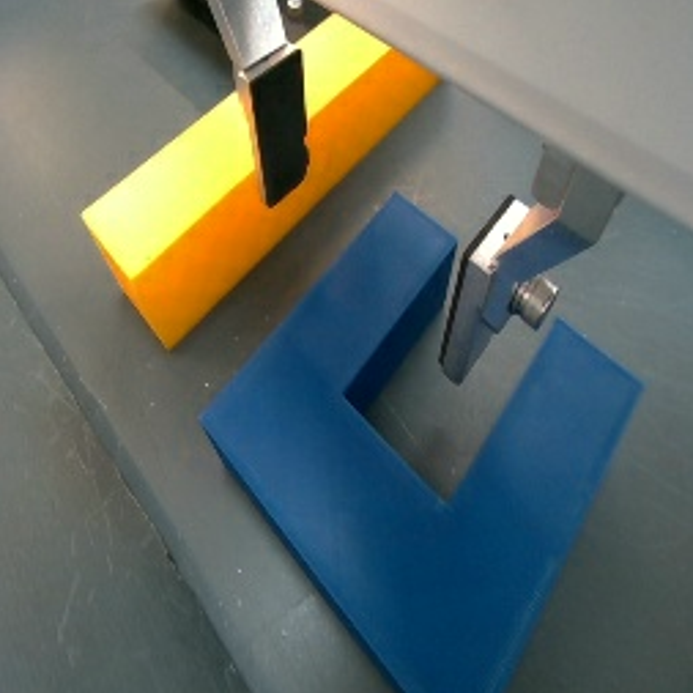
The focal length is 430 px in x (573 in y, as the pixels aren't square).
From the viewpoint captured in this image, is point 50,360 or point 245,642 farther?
point 50,360

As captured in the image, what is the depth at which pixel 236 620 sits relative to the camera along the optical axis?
0.451 ft

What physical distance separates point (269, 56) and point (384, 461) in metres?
0.114

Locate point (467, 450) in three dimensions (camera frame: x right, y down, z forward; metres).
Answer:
(0.044, 0.029, 0.158)

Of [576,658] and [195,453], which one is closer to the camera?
[576,658]

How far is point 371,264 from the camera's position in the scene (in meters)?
0.157

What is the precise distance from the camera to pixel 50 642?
4.45 inches

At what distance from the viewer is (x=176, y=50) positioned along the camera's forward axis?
0.890 ft

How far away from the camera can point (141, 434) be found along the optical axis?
0.165 m

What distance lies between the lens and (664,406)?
0.163 meters

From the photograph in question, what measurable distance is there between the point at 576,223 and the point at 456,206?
11.8 cm

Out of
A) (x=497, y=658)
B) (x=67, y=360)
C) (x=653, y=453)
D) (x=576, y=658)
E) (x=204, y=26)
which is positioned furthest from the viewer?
(x=204, y=26)

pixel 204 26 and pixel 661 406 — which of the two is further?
pixel 204 26

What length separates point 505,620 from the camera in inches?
4.26

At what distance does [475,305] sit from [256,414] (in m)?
0.070

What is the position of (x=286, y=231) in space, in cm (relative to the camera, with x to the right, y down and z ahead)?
(-2.9, -4.1, 20.3)

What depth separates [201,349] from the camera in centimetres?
17.9

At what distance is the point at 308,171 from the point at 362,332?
0.079 meters

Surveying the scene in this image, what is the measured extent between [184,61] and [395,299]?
0.207m

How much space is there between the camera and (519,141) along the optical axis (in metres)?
0.225

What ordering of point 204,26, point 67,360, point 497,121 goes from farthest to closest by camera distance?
point 204,26
point 497,121
point 67,360

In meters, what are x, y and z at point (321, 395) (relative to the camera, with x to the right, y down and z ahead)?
(-0.008, 0.012, 0.135)

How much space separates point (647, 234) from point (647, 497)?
0.097m
